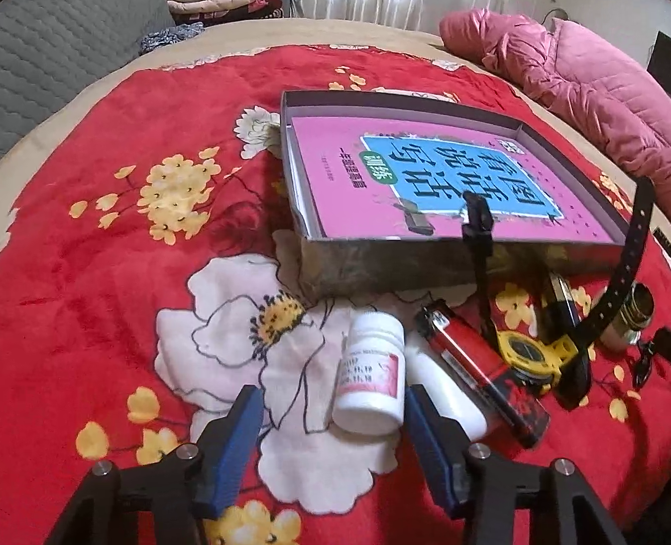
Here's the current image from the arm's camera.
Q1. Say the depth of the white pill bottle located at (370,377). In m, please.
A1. 0.105 meters

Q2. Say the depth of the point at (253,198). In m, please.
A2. 0.187 meters

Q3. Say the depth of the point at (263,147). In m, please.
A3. 0.239 meters

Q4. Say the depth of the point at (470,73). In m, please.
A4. 0.499 meters

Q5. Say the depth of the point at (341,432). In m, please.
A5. 0.108 meters

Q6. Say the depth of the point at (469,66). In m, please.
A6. 0.721 meters

